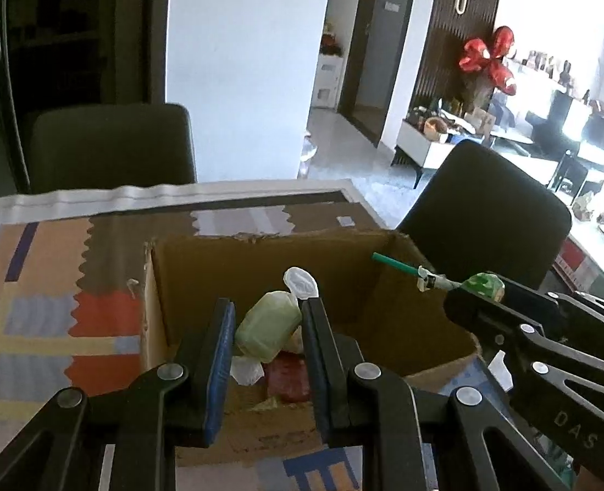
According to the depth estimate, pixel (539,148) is 2.85 m from the camera.
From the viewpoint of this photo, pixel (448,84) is 2.29 m away.
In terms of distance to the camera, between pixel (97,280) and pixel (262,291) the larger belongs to pixel (97,280).
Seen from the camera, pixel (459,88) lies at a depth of 2.33 m.
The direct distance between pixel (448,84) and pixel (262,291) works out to 2.66 m.
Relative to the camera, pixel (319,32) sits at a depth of 1.15 m.
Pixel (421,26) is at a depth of 2.02 m.
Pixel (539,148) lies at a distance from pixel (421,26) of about 1.94 m.
